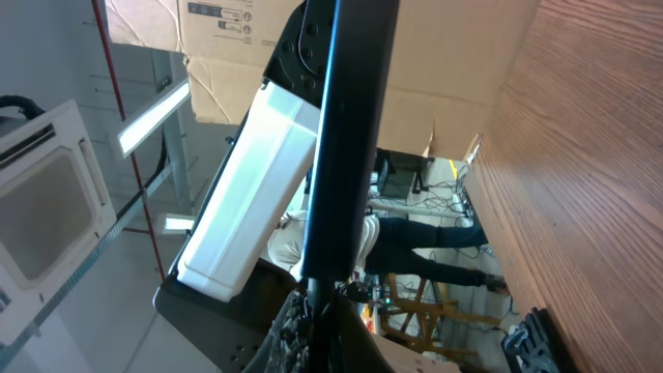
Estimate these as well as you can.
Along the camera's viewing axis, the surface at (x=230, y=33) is 0.68 metres out.
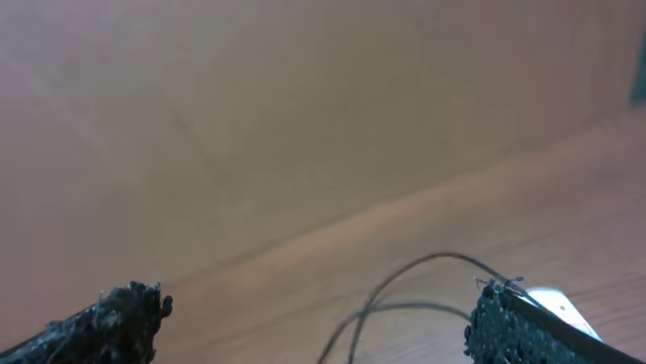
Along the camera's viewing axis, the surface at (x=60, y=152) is 0.51 metres out.
